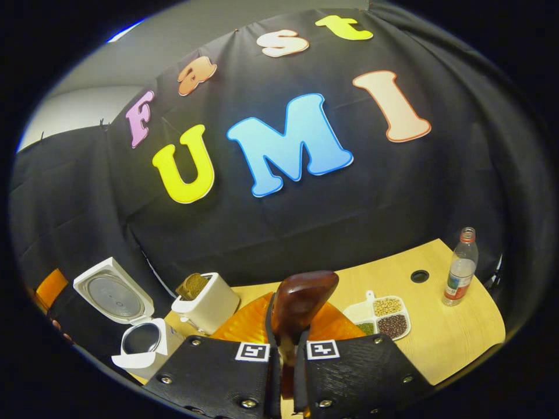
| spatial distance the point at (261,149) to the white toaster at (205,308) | 602 millimeters |
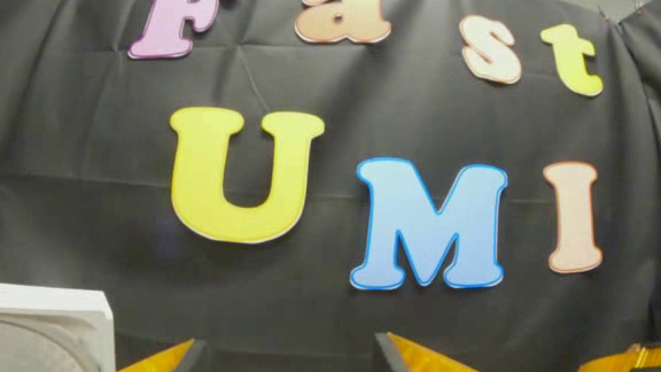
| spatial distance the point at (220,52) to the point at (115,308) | 782 millimeters |
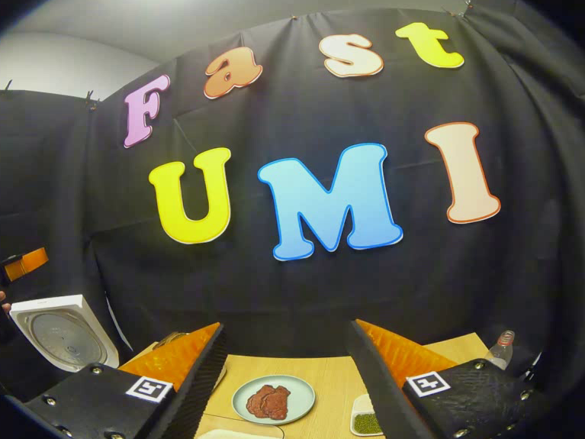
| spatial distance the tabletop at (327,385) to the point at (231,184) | 690 millimeters |
